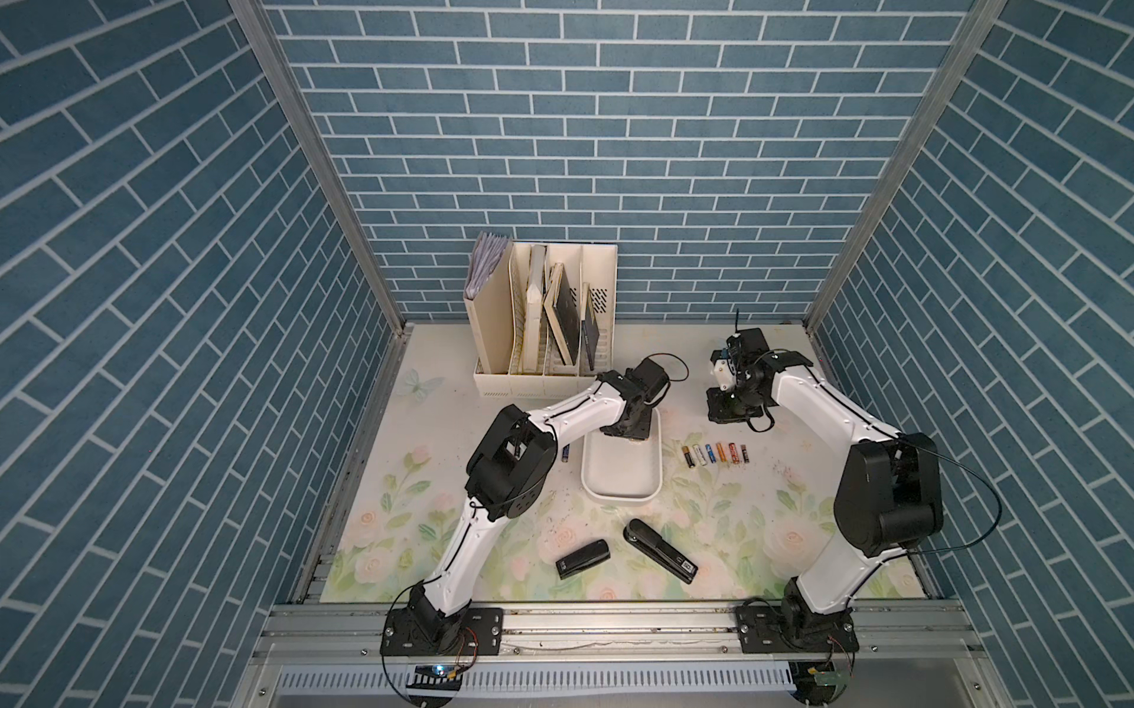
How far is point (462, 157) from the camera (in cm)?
91.1
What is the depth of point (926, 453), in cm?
48.3
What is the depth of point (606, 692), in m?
0.702
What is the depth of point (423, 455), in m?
0.975
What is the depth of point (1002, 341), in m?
0.698
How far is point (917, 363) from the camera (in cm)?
87.8
